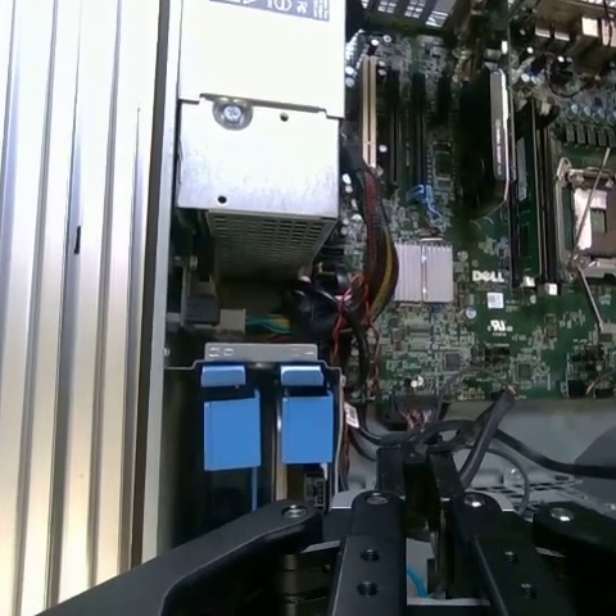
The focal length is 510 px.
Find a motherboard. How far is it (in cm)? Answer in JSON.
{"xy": [517, 324], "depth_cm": 38.5}
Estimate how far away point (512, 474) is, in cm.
37.8
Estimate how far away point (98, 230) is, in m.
0.34
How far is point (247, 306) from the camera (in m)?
0.33
